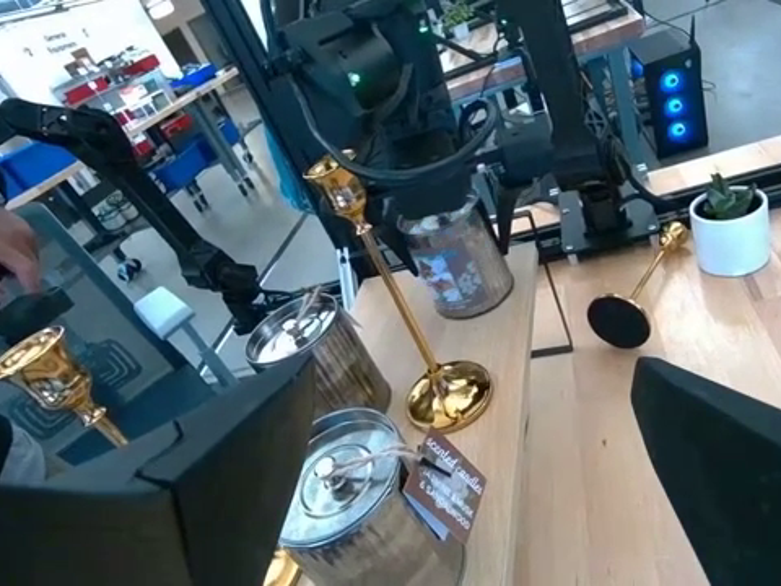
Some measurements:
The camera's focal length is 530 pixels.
Prompt: Does the direction the gripper faces take it within 0.035 meters of the gold stem @ [362, 228]? Return a boolean.
Response: false

Prompt: Is the separation between the gold holder @ [449, 396] and the tool tip below 0.6 meters? Return a boolean.
Response: true

Prompt: Estimate how far from the lens the gold stem @ [362, 228] is. Give it in m.
Response: about 0.313 meters

